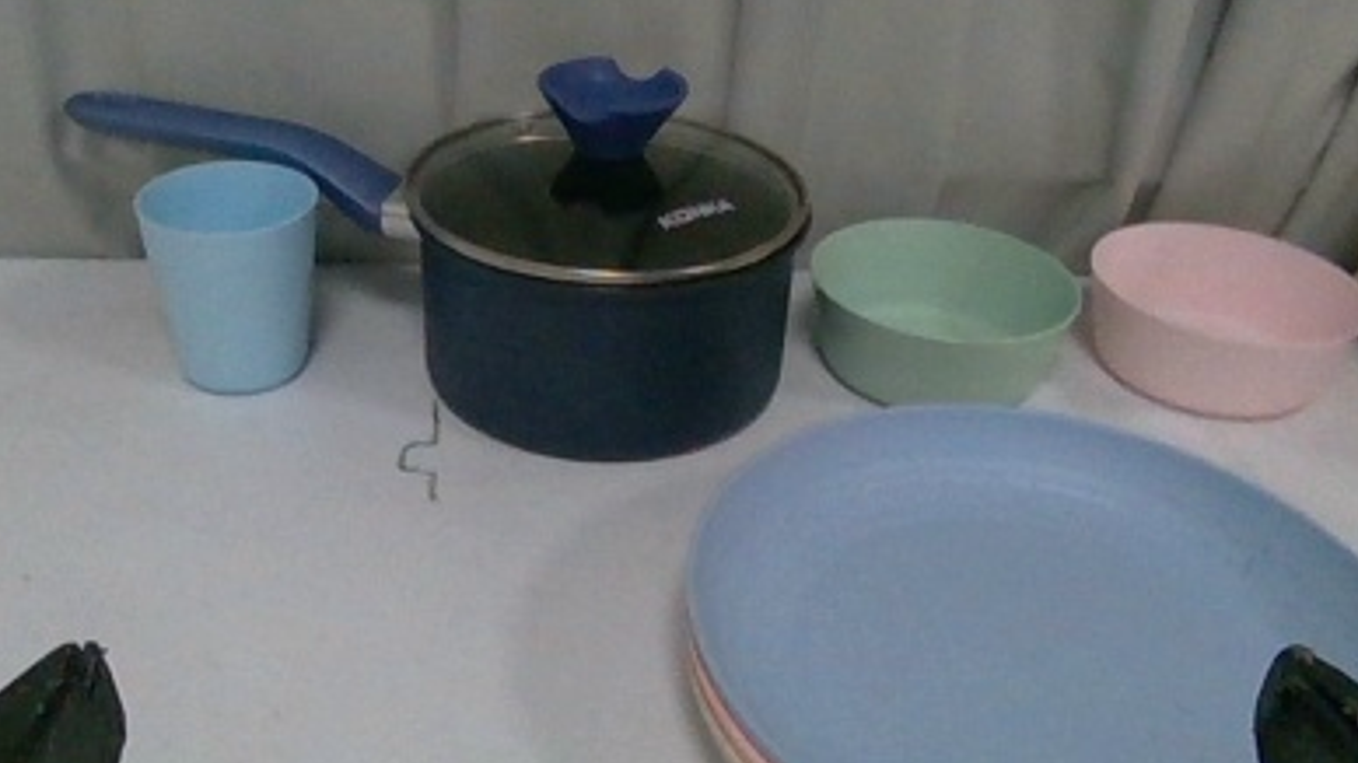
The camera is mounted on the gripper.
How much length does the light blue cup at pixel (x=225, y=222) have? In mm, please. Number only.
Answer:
102
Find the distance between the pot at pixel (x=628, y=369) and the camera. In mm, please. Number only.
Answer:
545
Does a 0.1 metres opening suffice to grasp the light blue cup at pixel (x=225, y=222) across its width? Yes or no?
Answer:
yes
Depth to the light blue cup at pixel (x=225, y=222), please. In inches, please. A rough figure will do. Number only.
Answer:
24
